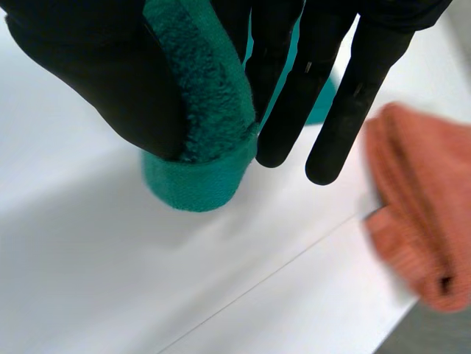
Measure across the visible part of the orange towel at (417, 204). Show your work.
Real size ≈ 21.0 cm
Opposite edges: (417, 110), (417, 294)
Size in the image = 294 - 110 = 184 px
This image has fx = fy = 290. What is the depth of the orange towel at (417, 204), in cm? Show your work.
Depth = focal length × real size / size in the image = 290 × 21.0 / 184 = 33.1 cm
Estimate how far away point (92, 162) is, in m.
0.205
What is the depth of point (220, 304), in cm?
22.5
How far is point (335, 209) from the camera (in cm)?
29.8
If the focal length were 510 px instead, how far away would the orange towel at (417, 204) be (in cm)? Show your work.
Depth = focal length × real size / size in the image = 510 × 21.0 / 184 = 58.2 cm
